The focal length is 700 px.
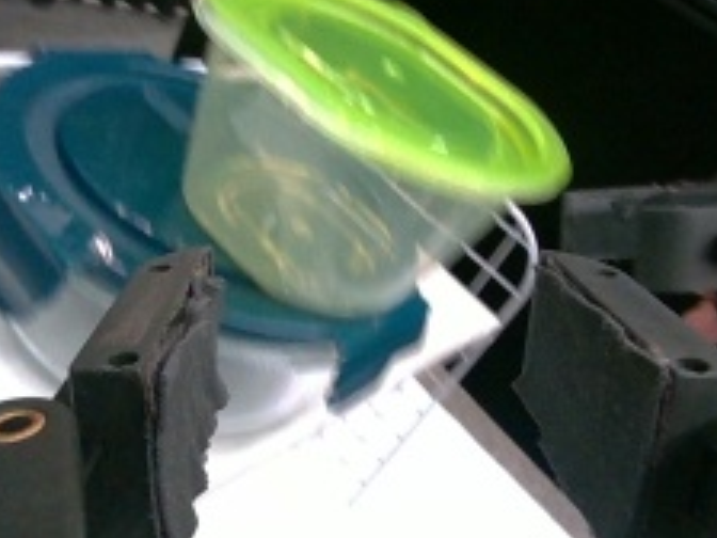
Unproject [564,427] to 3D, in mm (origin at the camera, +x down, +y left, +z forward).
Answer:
(22, -29, 100)

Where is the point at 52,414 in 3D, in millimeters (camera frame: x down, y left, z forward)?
(15, 32, 69)

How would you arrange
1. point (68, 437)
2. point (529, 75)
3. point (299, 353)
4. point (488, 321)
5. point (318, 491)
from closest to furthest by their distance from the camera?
point (68, 437), point (299, 353), point (488, 321), point (318, 491), point (529, 75)

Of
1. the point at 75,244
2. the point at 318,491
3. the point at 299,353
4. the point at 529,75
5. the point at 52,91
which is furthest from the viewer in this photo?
the point at 529,75

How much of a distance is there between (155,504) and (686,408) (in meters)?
0.061

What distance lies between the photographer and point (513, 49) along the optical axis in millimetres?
1252

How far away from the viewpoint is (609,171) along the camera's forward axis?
119.0cm

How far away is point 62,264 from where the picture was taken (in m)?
0.166

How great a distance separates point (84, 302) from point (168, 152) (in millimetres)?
76

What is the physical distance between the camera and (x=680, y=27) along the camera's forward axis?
1.110m

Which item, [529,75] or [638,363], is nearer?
[638,363]

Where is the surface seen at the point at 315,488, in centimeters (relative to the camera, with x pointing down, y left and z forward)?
(15.0, 3.0, 47.3)

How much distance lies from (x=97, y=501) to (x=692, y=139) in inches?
46.97

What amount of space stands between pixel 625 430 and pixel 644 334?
1.2cm

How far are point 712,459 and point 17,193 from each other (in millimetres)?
163

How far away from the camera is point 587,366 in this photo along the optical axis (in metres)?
0.094

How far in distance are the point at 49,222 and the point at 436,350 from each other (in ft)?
0.672

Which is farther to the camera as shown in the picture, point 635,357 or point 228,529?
point 228,529

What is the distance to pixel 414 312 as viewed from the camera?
0.747ft

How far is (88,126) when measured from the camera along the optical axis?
0.707 feet

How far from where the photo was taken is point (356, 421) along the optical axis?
0.562 m

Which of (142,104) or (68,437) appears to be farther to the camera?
(142,104)

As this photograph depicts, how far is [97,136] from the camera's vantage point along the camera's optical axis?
0.214 meters
